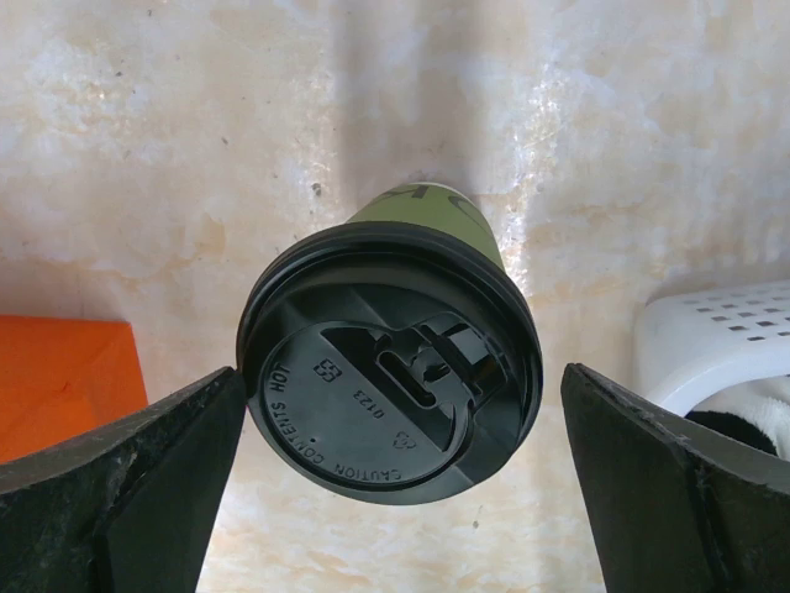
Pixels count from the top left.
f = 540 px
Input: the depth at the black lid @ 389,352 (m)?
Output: 0.129
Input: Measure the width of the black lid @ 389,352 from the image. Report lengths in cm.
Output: 7.4
